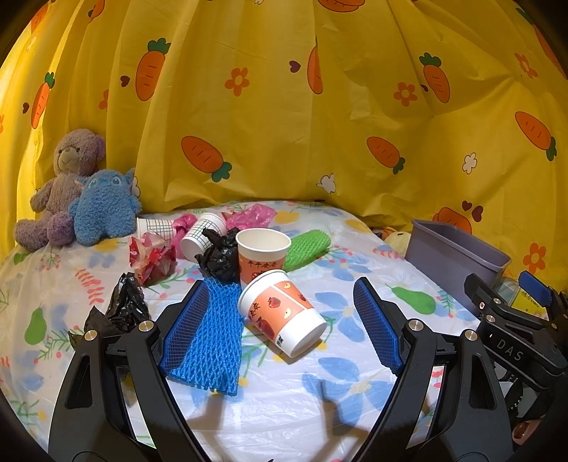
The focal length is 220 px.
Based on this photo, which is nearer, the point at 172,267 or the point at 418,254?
the point at 172,267

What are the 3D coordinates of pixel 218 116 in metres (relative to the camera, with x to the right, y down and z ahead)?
(-0.166, -0.291, 0.506)

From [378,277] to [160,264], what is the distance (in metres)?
0.357

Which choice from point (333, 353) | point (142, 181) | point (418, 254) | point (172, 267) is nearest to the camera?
point (333, 353)

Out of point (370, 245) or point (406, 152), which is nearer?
point (370, 245)

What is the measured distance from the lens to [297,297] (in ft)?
0.699

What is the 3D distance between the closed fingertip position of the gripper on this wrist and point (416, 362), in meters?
0.093

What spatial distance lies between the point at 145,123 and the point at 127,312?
0.410 m

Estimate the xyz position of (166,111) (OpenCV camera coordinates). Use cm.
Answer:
(-25.2, -25.4, 37.8)

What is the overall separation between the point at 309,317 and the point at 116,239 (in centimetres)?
43.7

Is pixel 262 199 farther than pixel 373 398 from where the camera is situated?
Yes

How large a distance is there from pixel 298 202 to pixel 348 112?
32.0cm

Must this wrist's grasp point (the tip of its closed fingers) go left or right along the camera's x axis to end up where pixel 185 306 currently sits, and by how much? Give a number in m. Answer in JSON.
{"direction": "left", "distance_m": 0.042}

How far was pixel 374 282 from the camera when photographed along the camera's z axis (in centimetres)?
32.9

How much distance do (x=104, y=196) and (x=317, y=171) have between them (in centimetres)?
52.8

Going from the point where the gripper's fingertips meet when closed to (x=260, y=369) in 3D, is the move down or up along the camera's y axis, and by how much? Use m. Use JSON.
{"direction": "down", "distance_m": 0.109}

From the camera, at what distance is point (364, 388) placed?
0.159 m

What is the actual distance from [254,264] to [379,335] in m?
0.196

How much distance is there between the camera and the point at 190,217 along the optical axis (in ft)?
1.298

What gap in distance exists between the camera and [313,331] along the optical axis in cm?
18.9

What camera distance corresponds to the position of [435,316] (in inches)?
9.62

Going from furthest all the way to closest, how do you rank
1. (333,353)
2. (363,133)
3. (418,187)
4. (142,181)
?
(418,187) > (363,133) > (142,181) > (333,353)

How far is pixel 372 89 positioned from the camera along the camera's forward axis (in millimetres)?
526

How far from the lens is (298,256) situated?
1.157ft

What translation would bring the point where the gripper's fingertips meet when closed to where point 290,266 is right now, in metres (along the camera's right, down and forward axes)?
(0.015, 0.030, 0.217)

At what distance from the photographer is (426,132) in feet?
1.871

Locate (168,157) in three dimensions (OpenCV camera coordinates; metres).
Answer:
(-0.272, -0.165, 0.454)
